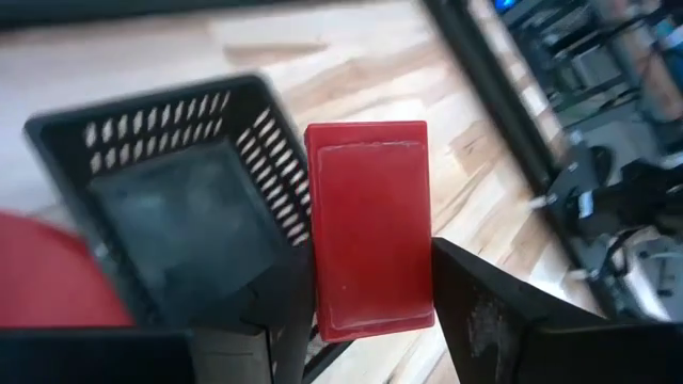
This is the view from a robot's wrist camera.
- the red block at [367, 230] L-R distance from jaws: left 3 mm
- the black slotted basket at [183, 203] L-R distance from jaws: left 106 mm
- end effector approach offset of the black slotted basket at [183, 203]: 94 mm
